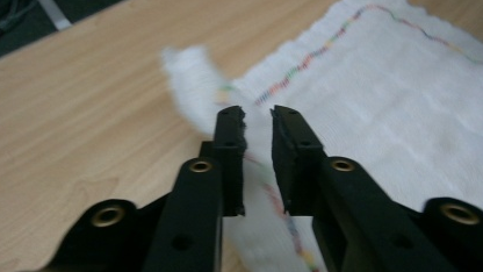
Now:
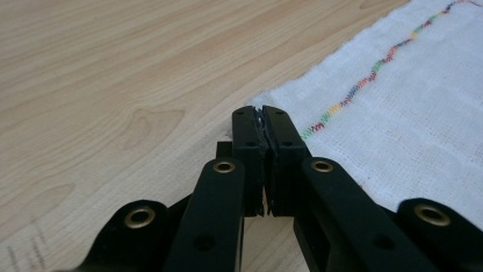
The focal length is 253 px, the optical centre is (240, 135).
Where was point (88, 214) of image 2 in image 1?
out of view
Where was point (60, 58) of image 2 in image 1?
[16, 140]
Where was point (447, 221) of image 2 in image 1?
on the gripper
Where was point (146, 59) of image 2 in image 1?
[90, 132]
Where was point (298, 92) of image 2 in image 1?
hidden
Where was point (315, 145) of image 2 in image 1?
hidden
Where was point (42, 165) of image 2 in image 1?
out of view
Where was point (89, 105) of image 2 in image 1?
[38, 182]
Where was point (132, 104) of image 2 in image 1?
[74, 176]
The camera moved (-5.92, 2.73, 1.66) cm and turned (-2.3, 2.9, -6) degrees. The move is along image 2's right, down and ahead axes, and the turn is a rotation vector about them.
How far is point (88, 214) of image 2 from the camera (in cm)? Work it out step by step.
In image 1: out of view, so can't triangulate
Depth: about 11.6 cm
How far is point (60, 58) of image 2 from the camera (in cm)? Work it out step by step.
In image 1: (16, 140)
Lens distortion: small
Corrected for the turn = (16, 140) rotated by (2.3, -2.9, 6) degrees = (-7, 105)
Disparity in x = -7 - 60 = -67 px
Pixels from centre = -7 - 240 = -247 px
Depth = (focal length * move right - pixels from centre * move ahead) / disparity = (253 * (-5.92) - (-247) * 1.66) / (-67) = (-1497.76 - (-410.02)) / (-67) = -1087.74 / (-67) = 16.2 cm
